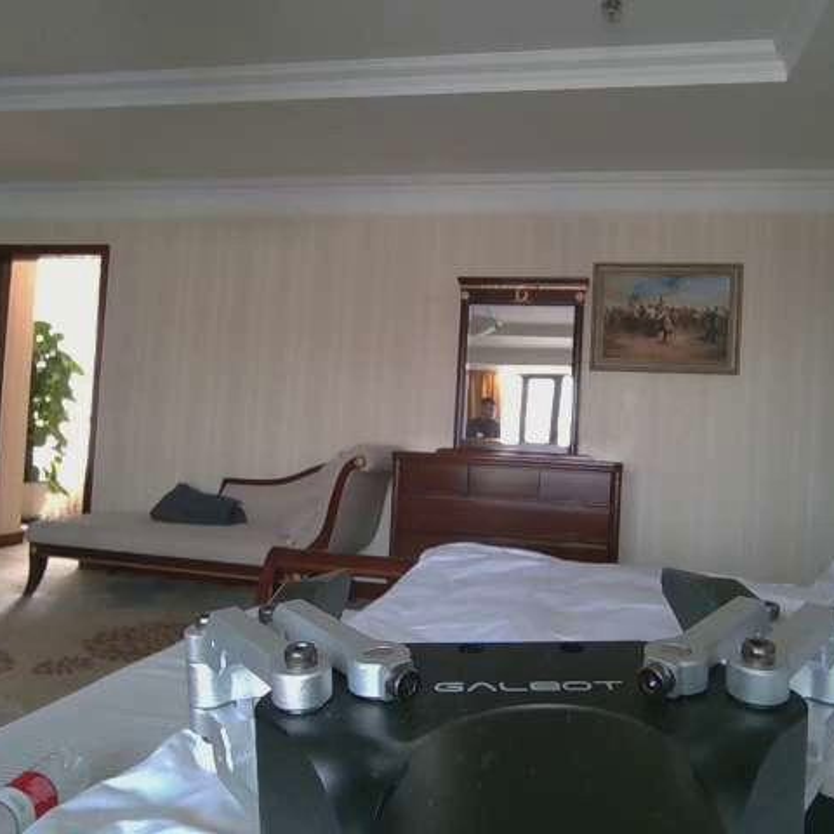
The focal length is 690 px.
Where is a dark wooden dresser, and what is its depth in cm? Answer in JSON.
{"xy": [555, 504], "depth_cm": 324.3}
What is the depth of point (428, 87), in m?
2.913
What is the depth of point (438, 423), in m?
3.791
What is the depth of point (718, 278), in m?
3.563
